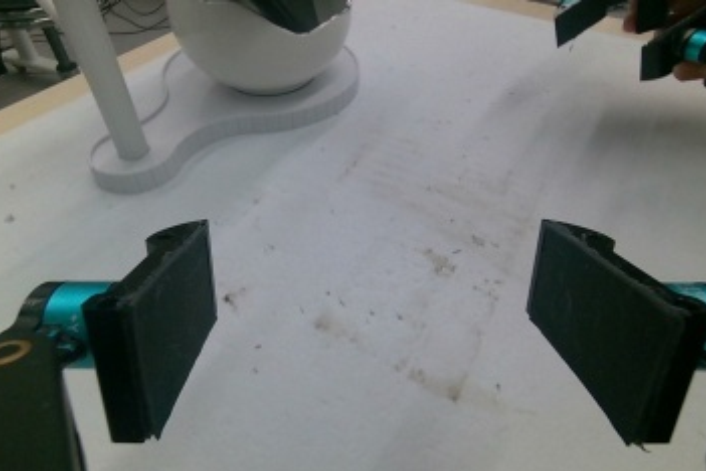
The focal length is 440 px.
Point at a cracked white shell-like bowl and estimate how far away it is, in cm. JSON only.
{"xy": [264, 59], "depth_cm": 30.0}
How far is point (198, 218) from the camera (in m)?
0.268
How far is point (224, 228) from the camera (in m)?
0.262
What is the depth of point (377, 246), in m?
0.254
